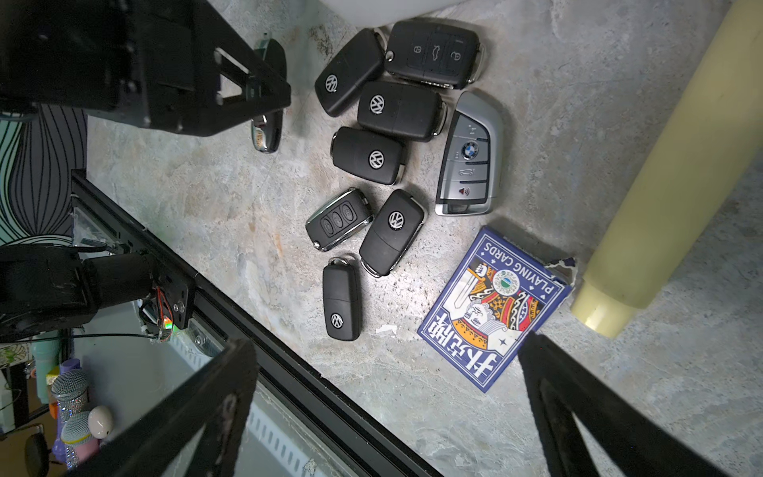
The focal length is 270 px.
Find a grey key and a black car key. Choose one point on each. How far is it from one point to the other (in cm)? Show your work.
Grey key: pixel (457, 191), depth ≈ 18.6 cm
Black car key: pixel (401, 217), depth ≈ 20.3 cm
Gap across the image ≈ 4.1 cm
Depth gap = 20.3 − 18.6 = 1.7 cm
Straight-line distance = √(gap across the image² + depth gap²) = √(4.1² + 1.7²) = 4.4 cm
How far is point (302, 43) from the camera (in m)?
0.252
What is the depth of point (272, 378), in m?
0.080
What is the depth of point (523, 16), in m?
0.173
